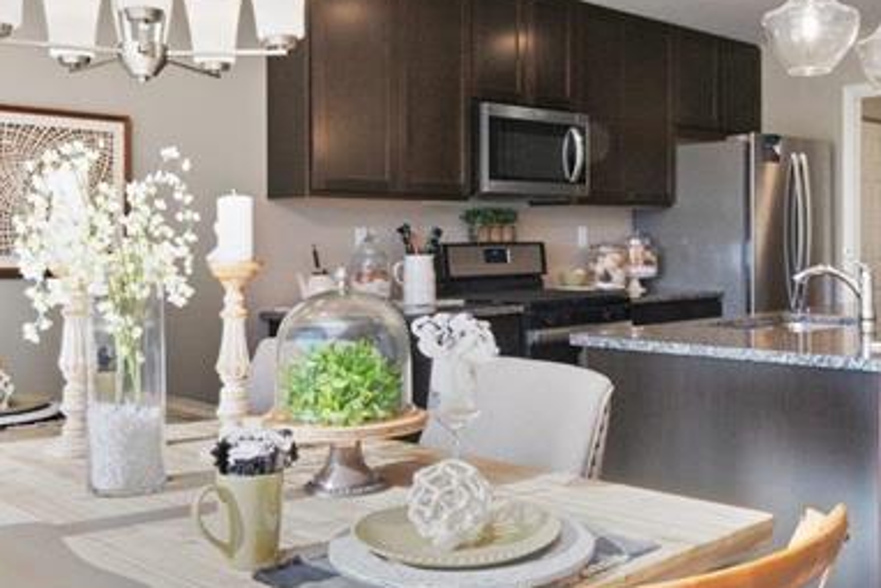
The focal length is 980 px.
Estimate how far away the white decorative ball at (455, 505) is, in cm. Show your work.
Edge pixels: (452, 457), (452, 552)
Actual size ≈ 12.9 cm
Apparent size = 552 - 457 = 95 px
Depth = focal length * actual size / apparent size = 980 * 12.9 / 95 = 133.1 cm
